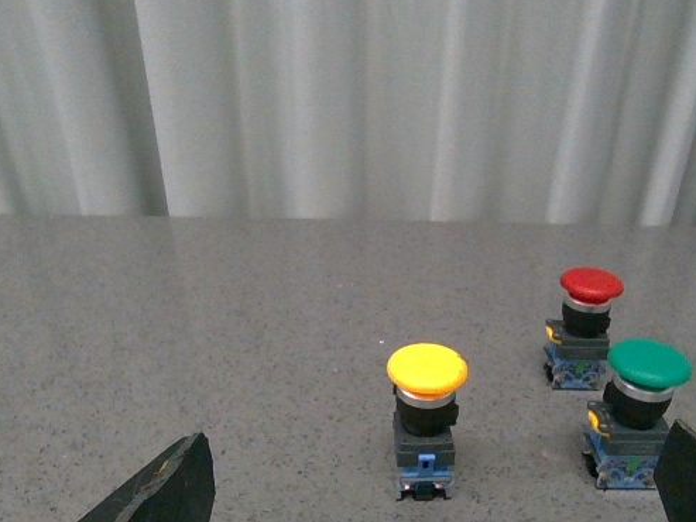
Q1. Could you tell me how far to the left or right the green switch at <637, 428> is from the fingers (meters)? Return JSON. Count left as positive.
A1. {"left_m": -0.121}

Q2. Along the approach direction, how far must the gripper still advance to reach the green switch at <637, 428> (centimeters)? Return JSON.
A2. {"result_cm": 13.8}

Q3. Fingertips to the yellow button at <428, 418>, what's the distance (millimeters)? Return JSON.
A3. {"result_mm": 170}

